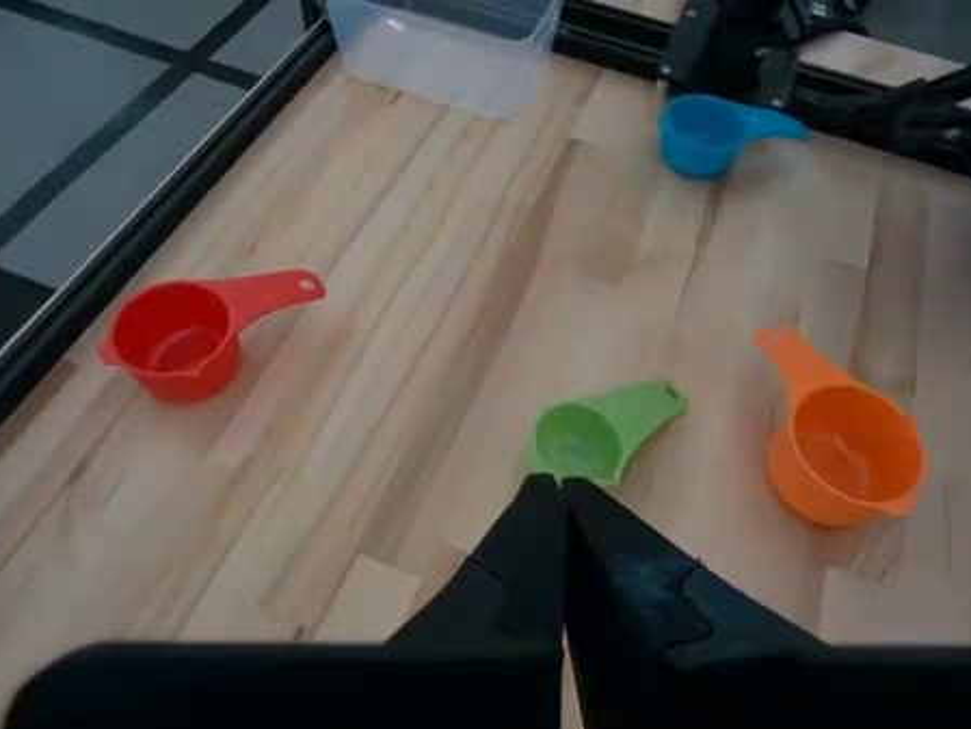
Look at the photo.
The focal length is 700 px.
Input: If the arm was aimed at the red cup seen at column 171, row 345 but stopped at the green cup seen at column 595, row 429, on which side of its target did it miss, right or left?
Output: right
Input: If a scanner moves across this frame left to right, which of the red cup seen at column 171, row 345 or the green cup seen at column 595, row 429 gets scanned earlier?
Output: the red cup
